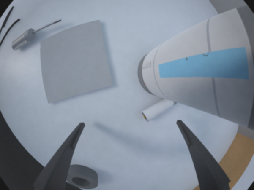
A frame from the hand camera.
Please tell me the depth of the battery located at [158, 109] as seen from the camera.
10.1 cm

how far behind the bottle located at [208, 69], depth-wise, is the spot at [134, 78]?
8.1 cm

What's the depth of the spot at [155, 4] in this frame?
9.4 cm

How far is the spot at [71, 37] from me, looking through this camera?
7.9 cm

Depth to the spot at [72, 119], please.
9.6 cm

